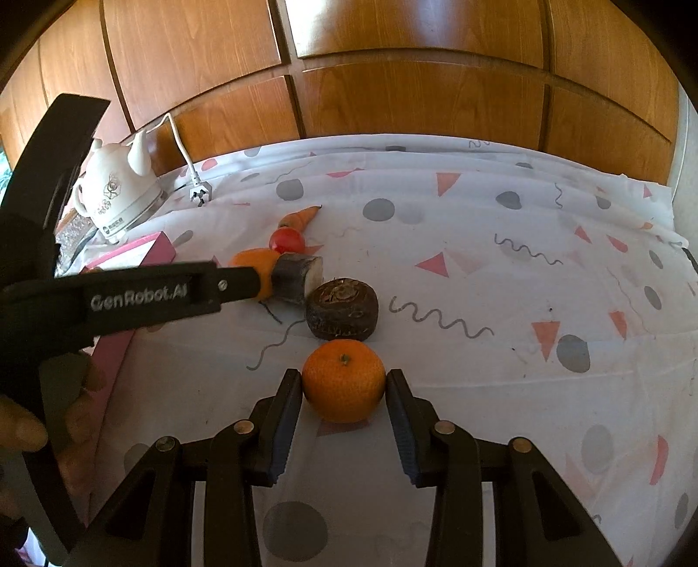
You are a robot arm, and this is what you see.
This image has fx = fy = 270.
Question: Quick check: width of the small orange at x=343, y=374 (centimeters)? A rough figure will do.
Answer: 4 cm

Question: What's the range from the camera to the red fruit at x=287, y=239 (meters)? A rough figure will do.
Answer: 0.20 m

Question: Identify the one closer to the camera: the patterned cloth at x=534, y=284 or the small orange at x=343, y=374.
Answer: The small orange

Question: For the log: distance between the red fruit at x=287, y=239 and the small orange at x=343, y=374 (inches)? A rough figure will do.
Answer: 5 in

